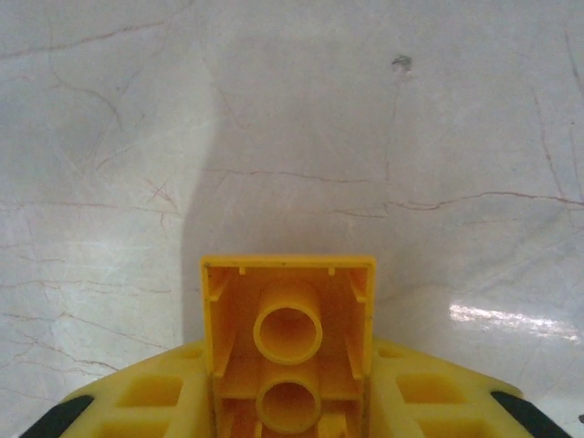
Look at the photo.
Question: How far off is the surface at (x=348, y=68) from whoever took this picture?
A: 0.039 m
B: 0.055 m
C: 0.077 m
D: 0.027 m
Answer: C

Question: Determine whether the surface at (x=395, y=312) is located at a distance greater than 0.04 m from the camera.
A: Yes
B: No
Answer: A

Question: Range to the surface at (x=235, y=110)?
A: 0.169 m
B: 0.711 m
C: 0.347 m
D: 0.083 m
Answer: D

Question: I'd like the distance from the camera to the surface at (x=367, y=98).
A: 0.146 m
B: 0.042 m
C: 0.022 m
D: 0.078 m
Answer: D

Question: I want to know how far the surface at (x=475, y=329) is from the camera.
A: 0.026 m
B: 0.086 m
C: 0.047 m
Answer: B

